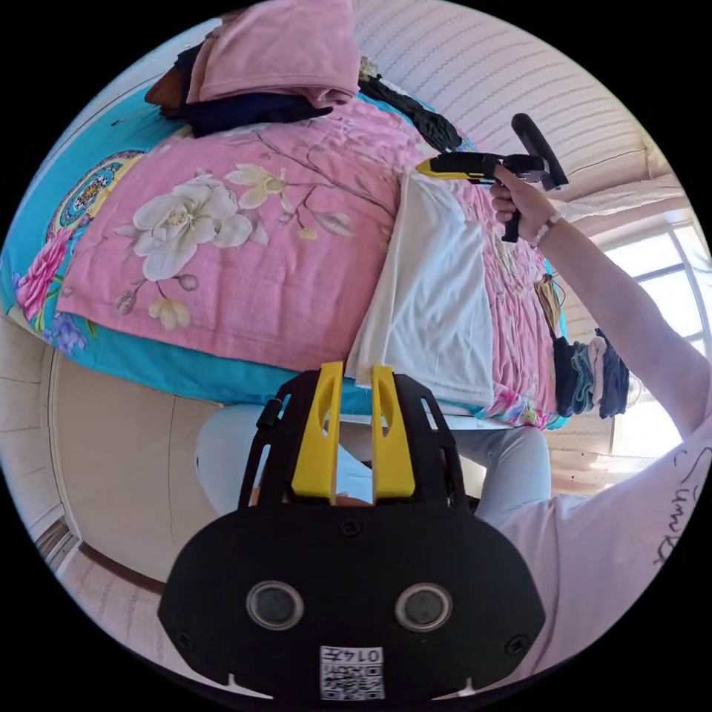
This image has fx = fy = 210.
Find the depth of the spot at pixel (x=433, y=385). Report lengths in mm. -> Close to 296 millimetres.
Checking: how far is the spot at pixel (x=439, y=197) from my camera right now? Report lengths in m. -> Depth: 0.328 metres.
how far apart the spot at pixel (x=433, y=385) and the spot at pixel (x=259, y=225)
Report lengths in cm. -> The distance is about 30.9 centimetres.
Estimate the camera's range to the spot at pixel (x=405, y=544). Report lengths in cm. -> Somewhere near 4.1 centimetres.
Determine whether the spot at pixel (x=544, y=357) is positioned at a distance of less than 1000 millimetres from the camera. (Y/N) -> Y
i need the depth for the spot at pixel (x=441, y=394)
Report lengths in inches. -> Approximately 12.1 inches.
